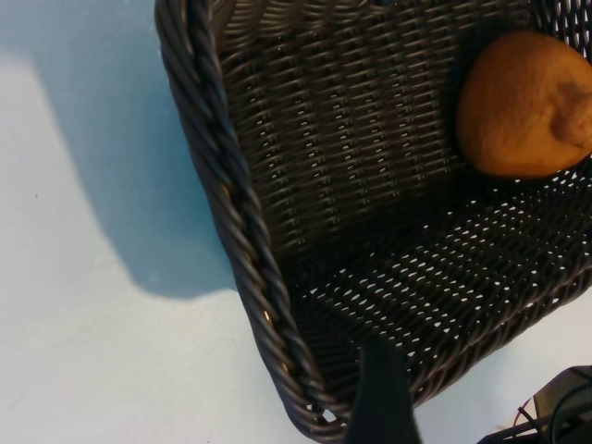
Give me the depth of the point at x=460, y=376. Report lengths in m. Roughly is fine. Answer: 0.20
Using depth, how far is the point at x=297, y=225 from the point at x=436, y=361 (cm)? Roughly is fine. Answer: 9
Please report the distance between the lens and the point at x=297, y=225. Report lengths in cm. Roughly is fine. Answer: 24
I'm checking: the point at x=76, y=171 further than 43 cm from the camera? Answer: No
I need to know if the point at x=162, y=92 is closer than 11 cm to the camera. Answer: No
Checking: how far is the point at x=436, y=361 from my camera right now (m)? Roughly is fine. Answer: 0.19
